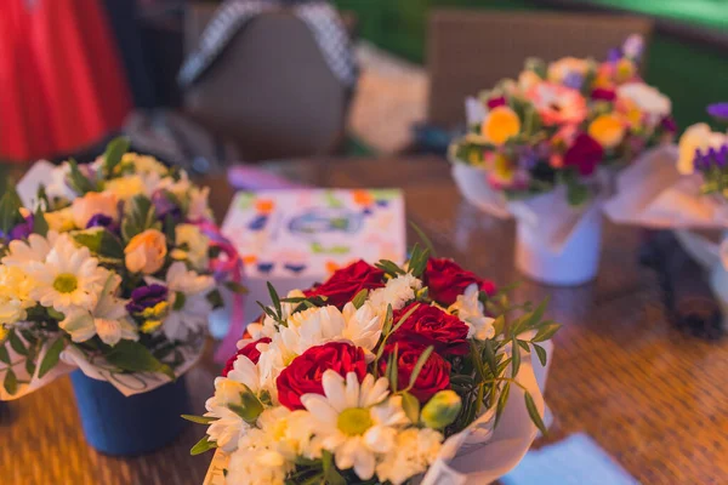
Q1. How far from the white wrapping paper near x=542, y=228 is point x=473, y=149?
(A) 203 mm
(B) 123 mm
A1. B

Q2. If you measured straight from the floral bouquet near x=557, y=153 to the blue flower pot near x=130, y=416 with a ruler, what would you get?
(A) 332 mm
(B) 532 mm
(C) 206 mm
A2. B

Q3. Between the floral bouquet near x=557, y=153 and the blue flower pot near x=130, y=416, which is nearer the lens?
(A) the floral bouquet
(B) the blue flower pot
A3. B

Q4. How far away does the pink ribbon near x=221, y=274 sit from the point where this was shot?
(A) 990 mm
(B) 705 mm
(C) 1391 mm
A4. A

